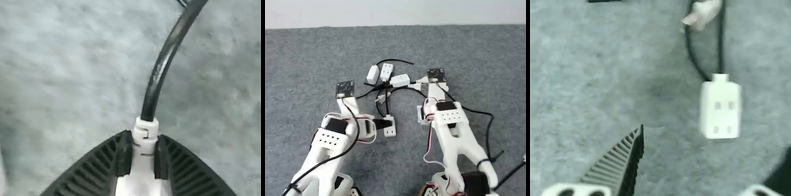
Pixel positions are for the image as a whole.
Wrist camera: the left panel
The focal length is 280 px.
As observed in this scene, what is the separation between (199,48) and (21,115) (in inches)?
3.96

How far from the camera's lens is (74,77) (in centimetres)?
15.3

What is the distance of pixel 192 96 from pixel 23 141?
94 mm

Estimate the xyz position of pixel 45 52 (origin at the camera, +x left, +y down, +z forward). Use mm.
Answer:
(43, -23, 153)

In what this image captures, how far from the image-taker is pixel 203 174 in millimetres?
99

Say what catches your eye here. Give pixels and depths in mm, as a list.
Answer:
- white two-prong plug (138, 190): 126 mm

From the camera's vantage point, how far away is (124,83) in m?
0.150

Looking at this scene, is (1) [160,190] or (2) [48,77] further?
(2) [48,77]

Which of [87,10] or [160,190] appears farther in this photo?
[87,10]

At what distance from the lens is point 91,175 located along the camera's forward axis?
100 mm

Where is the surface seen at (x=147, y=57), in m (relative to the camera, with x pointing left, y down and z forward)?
(-0.009, -0.021, 0.146)

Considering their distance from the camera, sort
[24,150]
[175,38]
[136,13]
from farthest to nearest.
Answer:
[24,150], [136,13], [175,38]

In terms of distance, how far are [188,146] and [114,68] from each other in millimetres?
57

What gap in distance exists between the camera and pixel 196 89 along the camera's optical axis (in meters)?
0.145

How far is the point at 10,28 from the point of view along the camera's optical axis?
154mm

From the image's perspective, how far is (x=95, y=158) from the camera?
108 millimetres

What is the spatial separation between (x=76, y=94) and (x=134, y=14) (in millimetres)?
51

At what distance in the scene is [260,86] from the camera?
14.0 cm
